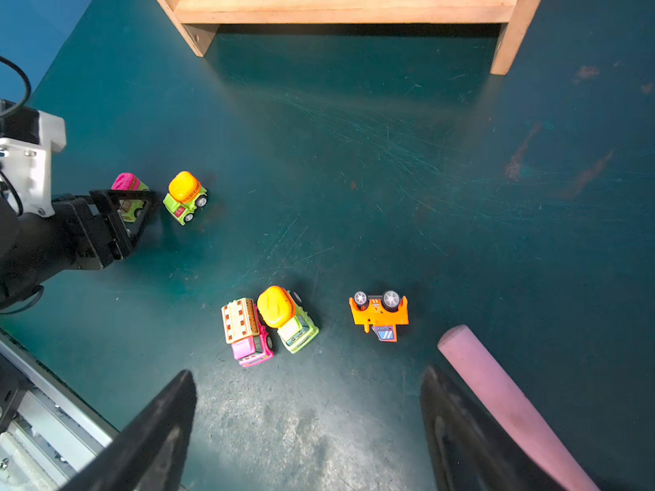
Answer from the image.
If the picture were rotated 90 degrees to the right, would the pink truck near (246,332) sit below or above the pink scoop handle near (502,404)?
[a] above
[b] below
[a]
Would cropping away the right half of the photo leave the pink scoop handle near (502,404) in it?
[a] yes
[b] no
[b]
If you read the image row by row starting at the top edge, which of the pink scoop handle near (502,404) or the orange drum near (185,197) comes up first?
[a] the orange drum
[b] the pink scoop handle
[a]
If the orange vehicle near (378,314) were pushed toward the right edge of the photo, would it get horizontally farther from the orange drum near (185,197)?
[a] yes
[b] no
[a]
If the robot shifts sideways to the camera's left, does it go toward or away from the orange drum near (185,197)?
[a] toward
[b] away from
[a]
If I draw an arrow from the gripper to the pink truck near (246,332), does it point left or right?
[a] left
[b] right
[a]
